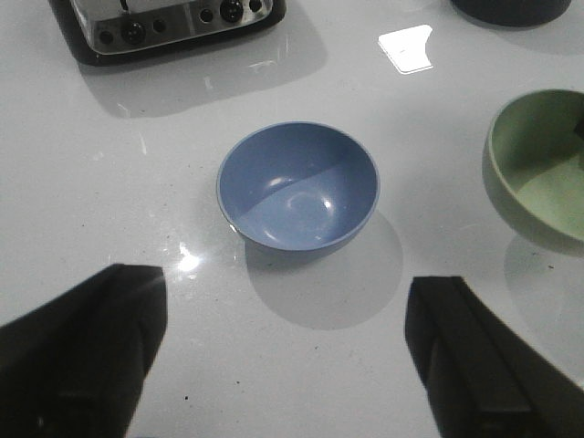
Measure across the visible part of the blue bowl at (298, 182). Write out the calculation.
Real size ~ 13.1 cm
Edges: (217, 185), (378, 190)
Size in the image = sqrt((378 - 217)**2 + (190 - 185)**2) = 161 px
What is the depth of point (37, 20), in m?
0.619
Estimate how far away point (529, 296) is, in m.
0.359
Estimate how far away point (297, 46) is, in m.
0.565
